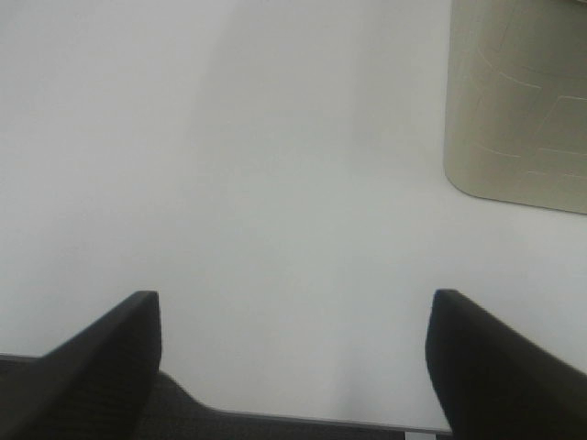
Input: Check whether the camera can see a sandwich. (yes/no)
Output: no
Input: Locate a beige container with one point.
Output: 518,102
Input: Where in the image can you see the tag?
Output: not in view
